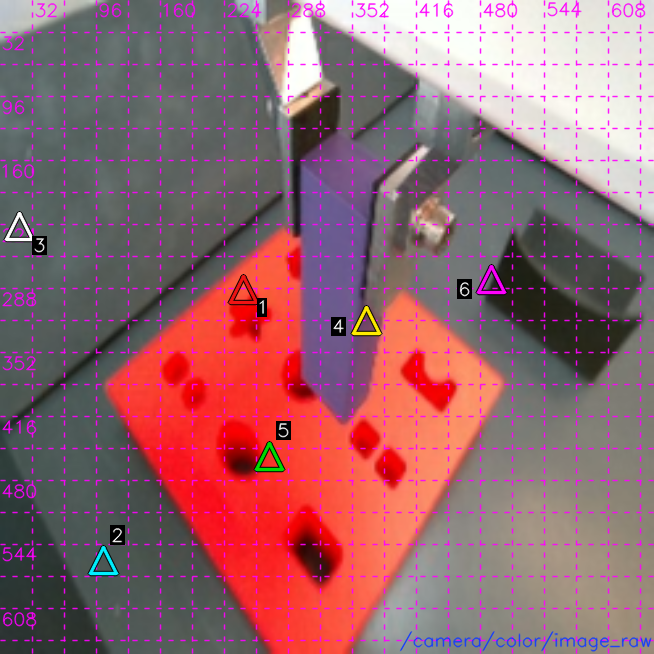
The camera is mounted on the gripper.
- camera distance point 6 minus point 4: 28.3 cm
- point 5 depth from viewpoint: 29.3 cm
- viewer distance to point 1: 36.5 cm
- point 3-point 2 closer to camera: point 2
